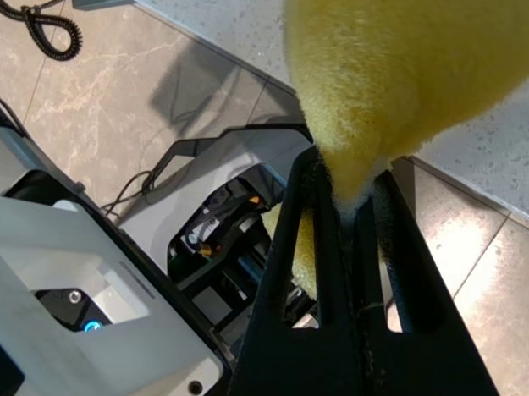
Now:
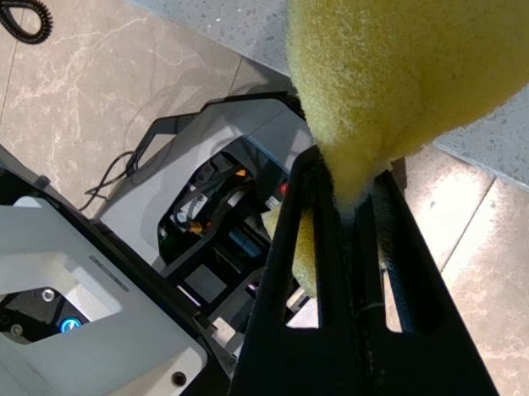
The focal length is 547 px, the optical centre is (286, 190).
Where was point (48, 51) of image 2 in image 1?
[75, 68]
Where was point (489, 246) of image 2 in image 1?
[492, 292]
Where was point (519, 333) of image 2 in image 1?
[517, 382]
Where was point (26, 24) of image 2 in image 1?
[56, 42]
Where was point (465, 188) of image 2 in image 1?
[471, 233]
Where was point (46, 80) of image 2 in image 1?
[70, 96]
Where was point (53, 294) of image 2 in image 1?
[80, 296]
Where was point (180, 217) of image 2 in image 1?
[191, 238]
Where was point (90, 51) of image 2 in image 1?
[116, 71]
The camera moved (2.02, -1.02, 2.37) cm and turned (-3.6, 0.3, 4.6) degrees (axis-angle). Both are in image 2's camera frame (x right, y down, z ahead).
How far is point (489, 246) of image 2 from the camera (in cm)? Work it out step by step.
Same point in image 1: (492, 292)
Lens distortion: small
With the camera's turn undone = (492, 292) rotated by (3.6, -0.3, -4.6) degrees = (493, 240)
Shift in y = 240 − 246 = -6 px, too small to triangulate
Depth ≈ 126.3 cm
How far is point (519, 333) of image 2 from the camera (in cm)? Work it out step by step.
Same point in image 1: (517, 382)
Lens distortion: small
With the camera's turn undone = (517, 382) rotated by (3.6, -0.3, -4.6) degrees = (522, 325)
Shift in y = 325 − 333 = -8 px, too small to triangulate
Depth ≈ 127.9 cm
